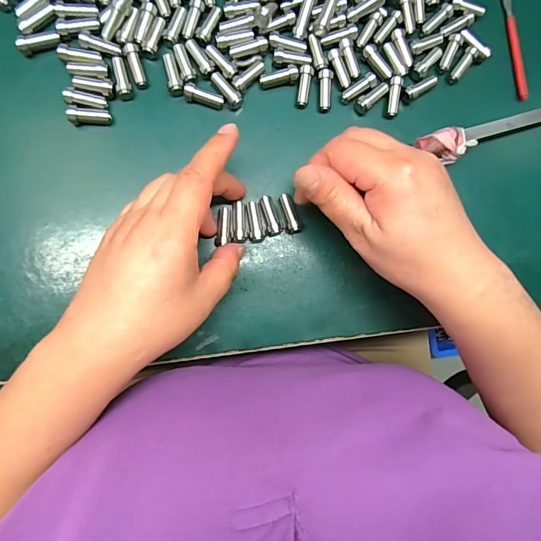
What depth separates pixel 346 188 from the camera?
221 mm

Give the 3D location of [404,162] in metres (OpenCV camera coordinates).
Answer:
(0.070, -0.056, 0.209)

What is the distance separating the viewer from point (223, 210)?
0.891 ft

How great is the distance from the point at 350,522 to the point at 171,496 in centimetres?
8.1

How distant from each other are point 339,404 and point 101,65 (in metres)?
0.264

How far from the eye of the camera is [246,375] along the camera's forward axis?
0.258 meters

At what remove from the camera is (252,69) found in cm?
27.8

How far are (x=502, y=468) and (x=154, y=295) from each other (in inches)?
7.43

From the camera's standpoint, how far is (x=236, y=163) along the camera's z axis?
0.918ft

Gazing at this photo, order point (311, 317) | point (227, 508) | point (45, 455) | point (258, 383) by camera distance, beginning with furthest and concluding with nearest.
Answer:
point (311, 317)
point (258, 383)
point (45, 455)
point (227, 508)

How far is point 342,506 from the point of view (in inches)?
7.15

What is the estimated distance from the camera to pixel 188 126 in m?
0.283

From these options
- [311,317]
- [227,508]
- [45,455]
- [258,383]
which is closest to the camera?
[227,508]

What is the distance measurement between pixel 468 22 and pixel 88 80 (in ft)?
0.895

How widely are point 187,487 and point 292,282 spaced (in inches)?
5.63

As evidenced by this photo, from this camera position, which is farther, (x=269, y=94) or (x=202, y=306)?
(x=269, y=94)

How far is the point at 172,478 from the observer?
190 mm

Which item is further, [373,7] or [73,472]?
[373,7]

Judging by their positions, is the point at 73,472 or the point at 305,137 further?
the point at 305,137

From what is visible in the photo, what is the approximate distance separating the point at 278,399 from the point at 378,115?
21.2cm

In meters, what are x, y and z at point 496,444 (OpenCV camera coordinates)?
(0.113, 0.087, 0.201)

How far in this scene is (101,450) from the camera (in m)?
0.205

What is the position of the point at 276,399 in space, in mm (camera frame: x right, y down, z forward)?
(4, 76, 236)
